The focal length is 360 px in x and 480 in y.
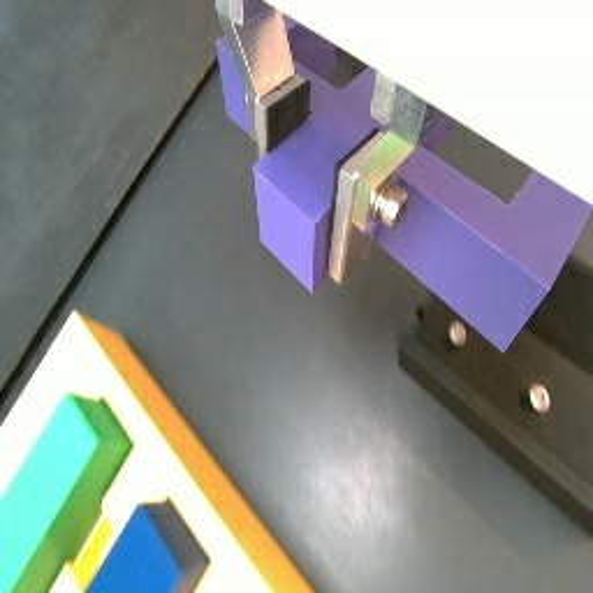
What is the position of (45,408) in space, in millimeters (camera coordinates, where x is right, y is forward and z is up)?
(-172, 253, -58)

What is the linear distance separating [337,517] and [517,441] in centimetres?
11.3

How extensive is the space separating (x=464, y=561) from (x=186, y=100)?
0.364m

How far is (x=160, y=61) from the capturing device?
1.128 feet

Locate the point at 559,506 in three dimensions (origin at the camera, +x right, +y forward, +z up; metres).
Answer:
(0.146, 0.194, -0.084)

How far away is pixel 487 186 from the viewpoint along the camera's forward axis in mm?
259

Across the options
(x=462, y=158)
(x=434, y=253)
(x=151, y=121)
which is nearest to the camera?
(x=434, y=253)

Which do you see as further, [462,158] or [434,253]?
[462,158]

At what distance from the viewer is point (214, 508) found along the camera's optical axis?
0.205m

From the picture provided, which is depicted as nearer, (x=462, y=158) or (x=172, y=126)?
(x=462, y=158)

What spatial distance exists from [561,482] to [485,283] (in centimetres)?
9.5

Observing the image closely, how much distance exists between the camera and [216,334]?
29.1 centimetres

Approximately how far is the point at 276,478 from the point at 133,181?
24.9 centimetres

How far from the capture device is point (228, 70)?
0.182m

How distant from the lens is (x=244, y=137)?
1.104 feet

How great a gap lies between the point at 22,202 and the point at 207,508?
0.885 ft

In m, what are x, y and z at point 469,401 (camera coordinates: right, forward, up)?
(0.092, 0.185, -0.040)

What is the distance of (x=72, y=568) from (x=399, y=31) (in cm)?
26.9

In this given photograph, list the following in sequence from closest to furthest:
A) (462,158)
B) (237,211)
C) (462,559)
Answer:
(462,559) < (462,158) < (237,211)

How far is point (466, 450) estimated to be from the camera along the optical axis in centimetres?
22.1

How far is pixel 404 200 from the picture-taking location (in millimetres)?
118

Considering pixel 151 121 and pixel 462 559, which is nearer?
pixel 462 559

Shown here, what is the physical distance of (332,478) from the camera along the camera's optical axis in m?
0.239
